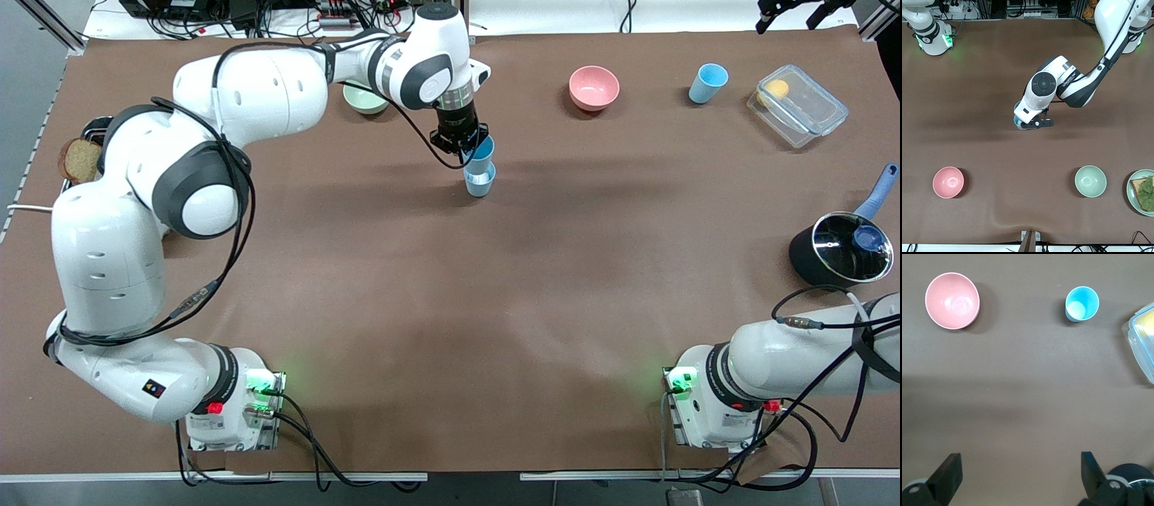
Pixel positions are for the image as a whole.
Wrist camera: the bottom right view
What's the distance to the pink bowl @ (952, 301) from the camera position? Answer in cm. 54.6cm.
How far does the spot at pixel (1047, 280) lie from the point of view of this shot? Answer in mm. 541mm.
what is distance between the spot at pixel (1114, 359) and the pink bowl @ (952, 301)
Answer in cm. 46.5cm.
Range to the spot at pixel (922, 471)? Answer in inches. 24.3in.
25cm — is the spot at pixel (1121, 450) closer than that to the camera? Nope.
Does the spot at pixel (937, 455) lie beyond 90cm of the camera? Nope.
